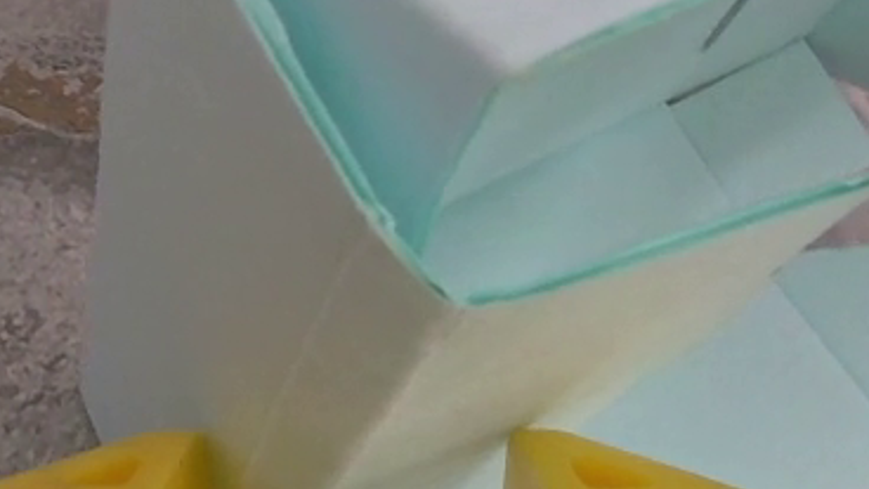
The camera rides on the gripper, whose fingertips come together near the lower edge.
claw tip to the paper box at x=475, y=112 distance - 5.0 centimeters
